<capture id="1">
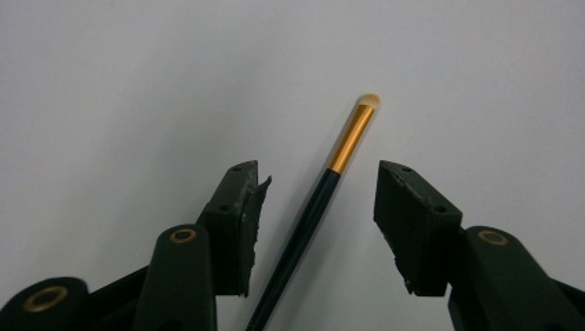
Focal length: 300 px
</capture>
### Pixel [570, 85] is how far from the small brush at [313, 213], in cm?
14.9 centimeters

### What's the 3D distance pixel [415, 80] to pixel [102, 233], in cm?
16.8 centimeters

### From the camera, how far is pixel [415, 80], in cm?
15.3 centimeters

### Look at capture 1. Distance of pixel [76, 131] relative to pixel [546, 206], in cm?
22.9 centimeters

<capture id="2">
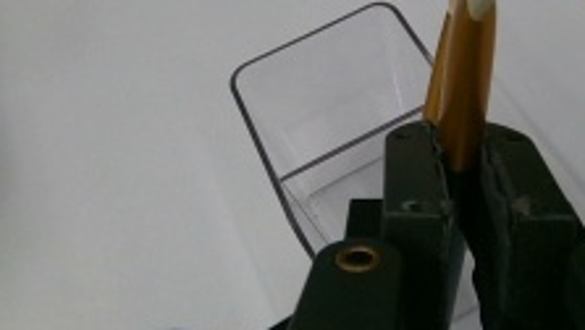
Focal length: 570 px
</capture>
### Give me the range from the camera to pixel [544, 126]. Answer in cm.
26.4 centimeters

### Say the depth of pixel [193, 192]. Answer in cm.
30.3 centimeters

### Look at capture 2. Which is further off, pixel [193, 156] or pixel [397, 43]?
pixel [193, 156]

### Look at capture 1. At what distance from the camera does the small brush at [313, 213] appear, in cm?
13.5 centimeters

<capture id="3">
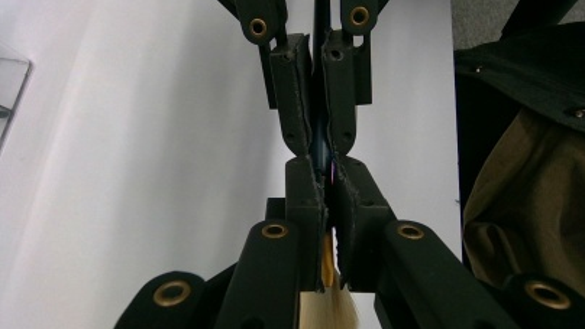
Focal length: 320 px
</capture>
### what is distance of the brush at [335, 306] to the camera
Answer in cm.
8.4 centimeters

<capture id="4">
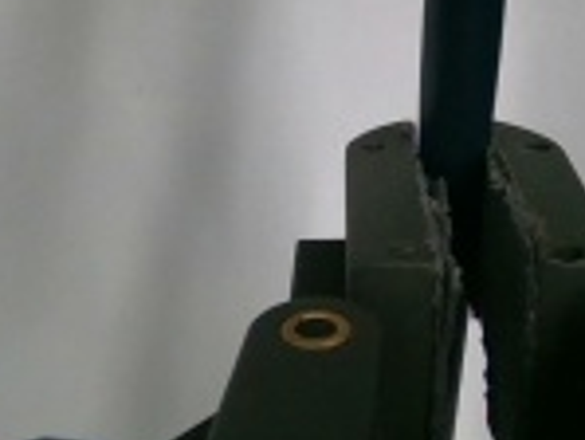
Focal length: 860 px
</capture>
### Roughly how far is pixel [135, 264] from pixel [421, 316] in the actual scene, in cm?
11.6 centimeters

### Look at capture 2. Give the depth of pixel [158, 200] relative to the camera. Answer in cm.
30.7 centimeters

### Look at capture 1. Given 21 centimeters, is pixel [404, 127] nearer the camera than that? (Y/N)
Y

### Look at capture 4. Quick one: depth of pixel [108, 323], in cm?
18.5 centimeters

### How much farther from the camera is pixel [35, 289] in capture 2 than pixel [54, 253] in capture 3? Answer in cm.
10.0 centimeters

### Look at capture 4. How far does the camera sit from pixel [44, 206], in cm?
19.1 centimeters

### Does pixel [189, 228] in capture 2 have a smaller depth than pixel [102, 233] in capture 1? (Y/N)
N

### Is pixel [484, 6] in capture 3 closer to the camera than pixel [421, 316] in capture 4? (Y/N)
N

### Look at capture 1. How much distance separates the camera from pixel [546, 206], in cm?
14.1 centimeters

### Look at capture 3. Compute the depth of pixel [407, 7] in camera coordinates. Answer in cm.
23.6 centimeters

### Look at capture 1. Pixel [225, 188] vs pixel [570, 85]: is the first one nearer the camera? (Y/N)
Y

